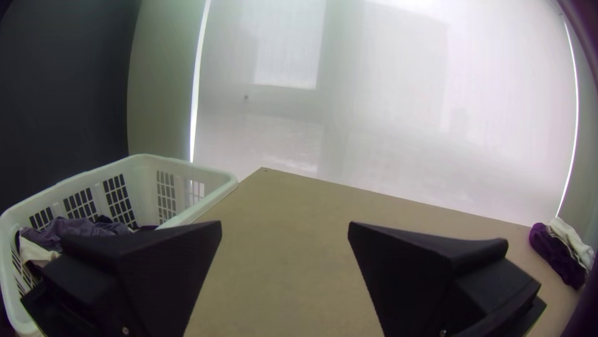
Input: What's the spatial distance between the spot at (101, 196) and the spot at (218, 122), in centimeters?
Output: 48.3
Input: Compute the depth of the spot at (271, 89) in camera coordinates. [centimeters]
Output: 65.2
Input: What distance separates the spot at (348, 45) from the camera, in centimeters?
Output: 53.9
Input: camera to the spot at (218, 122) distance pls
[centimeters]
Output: 74.8
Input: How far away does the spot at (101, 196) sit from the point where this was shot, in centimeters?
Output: 44.4
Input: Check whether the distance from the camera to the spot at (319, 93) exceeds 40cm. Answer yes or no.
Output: yes
